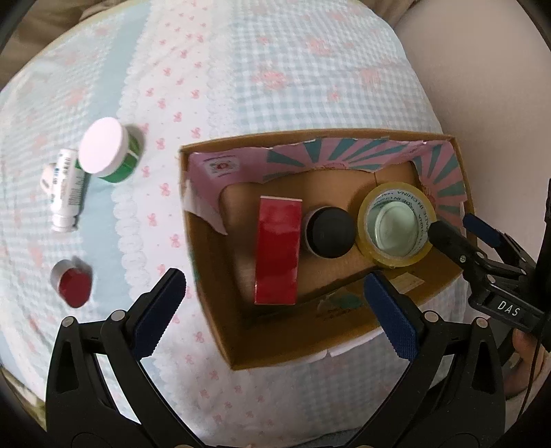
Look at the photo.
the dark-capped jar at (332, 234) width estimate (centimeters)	5
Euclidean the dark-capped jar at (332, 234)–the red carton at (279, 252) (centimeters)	5
